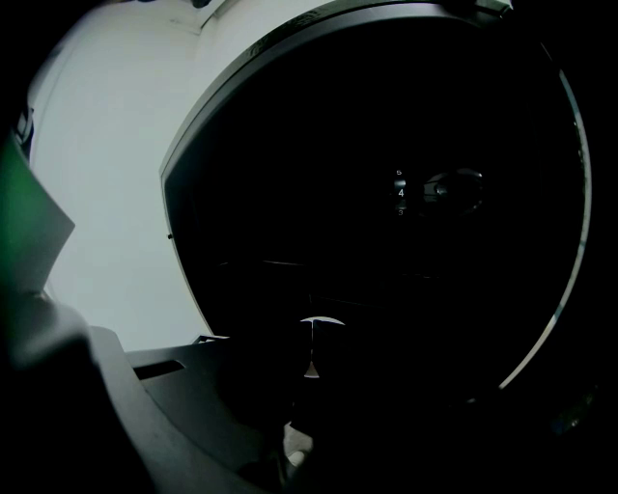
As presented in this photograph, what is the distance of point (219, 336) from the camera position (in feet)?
0.742

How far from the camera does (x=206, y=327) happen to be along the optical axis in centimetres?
21.9

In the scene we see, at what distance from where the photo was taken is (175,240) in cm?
16.8
